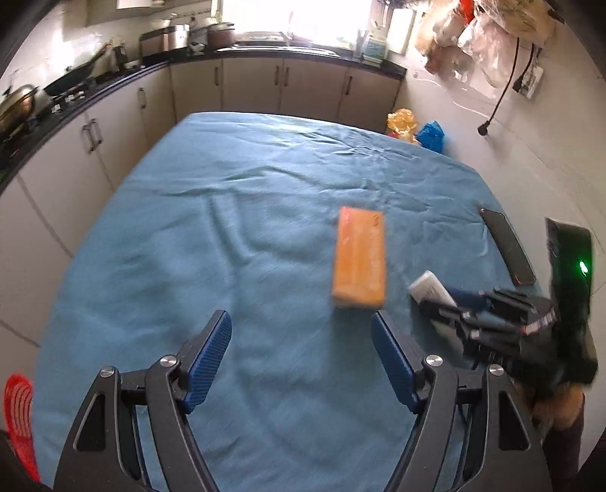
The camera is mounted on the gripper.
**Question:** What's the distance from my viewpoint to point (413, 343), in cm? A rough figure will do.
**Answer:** Point (413, 343) is at a depth of 8 centimeters.

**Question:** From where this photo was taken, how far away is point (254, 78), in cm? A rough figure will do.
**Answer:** The depth of point (254, 78) is 105 centimeters.

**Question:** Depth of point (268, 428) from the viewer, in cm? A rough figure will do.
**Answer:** The range from the camera to point (268, 428) is 13 centimeters.

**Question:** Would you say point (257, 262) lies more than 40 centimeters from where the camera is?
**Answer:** no

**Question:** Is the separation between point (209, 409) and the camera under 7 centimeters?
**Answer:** no

